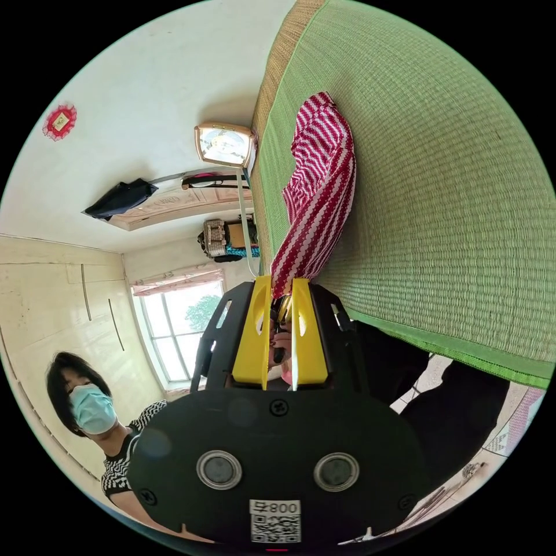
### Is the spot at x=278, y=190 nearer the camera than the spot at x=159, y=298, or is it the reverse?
the spot at x=278, y=190

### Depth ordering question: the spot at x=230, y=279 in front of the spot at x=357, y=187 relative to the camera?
no

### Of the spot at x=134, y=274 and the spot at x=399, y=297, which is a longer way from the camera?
the spot at x=134, y=274

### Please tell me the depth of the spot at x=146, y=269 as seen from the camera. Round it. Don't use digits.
two hundred ten centimetres

